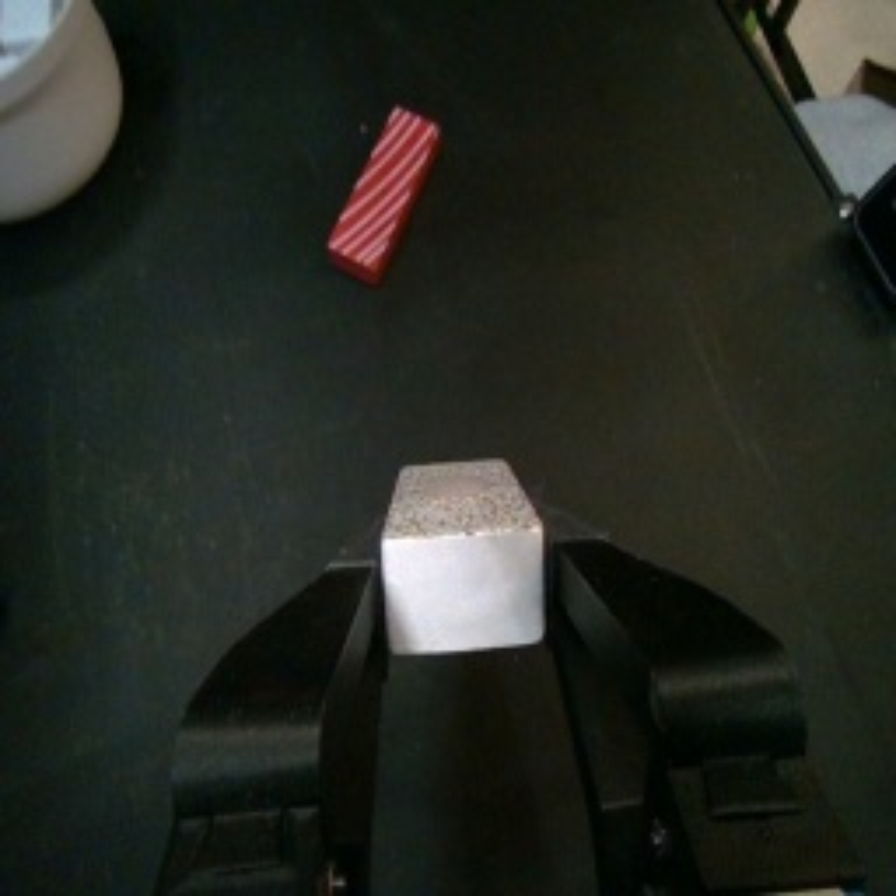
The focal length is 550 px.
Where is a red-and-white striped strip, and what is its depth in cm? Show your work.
Position in the image: (365, 236)
Edge pixels: (358, 181), (411, 208)
Size in the image = √((411 − 358)² + (208 − 181)²) = 59 px
Physical size ≈ 3.0 cm
Depth = focal length × physical size ÷ size in the image = 550 × 3.0 ÷ 59 = 28.0 cm
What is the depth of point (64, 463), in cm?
23.2
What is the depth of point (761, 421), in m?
0.26
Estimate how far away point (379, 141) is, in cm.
28.7
